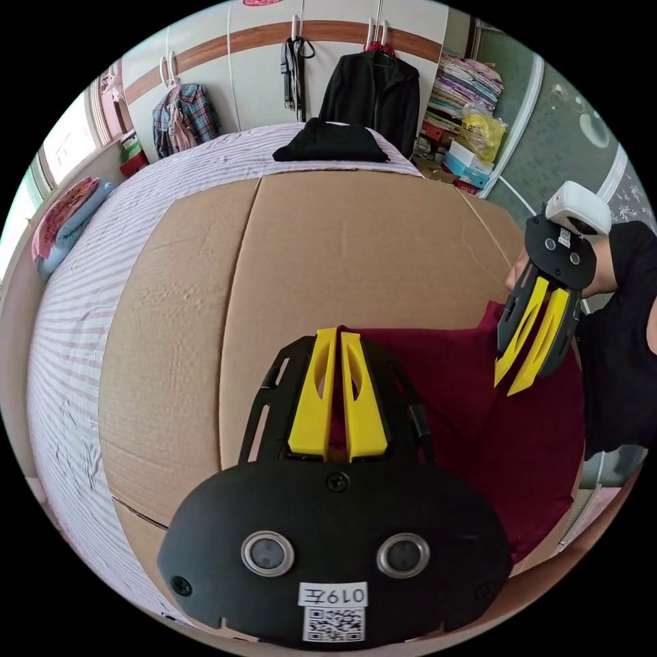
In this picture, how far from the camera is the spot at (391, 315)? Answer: 11.8 in
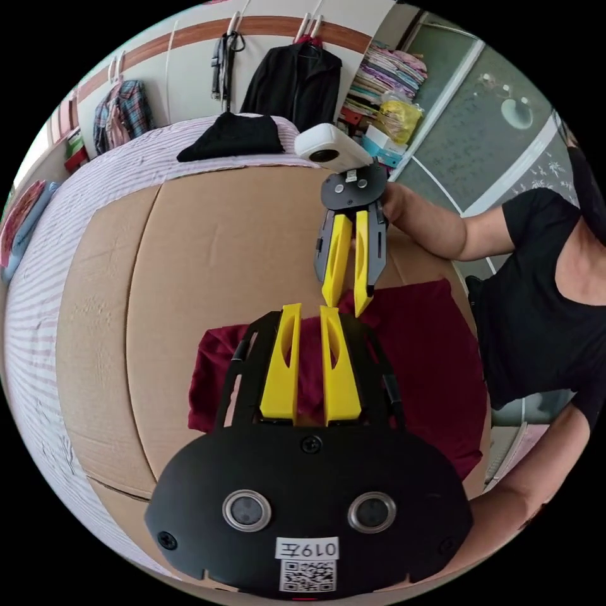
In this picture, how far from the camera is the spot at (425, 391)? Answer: 12.5 in
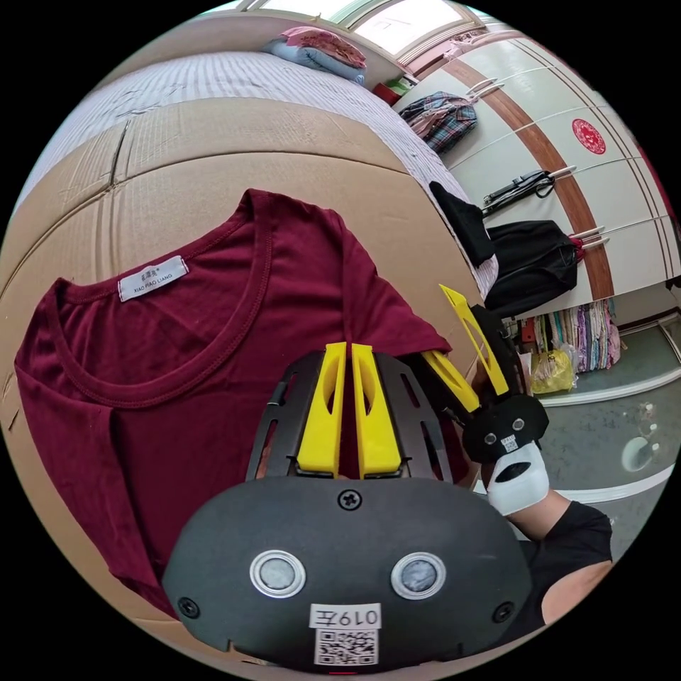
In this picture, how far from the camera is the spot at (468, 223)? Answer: 29.0 in
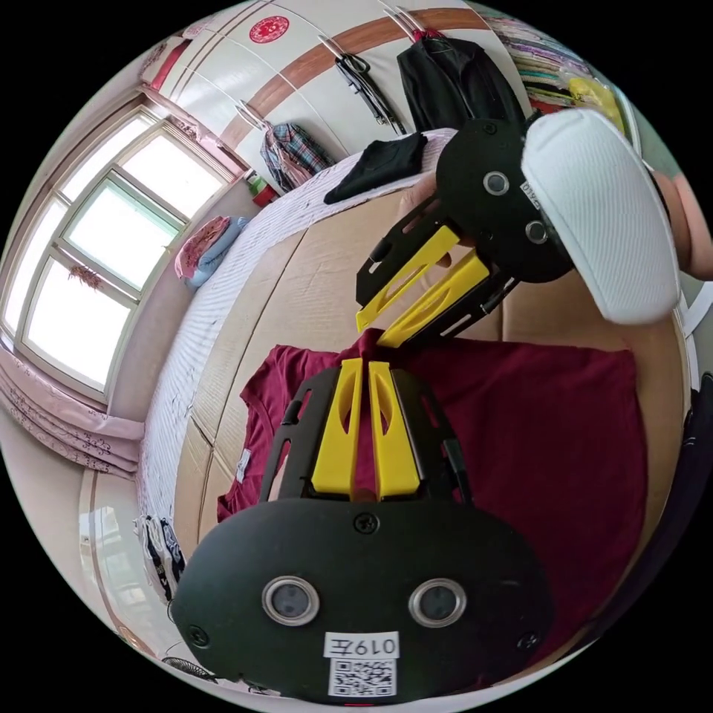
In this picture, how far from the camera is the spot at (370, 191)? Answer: 24.3 in
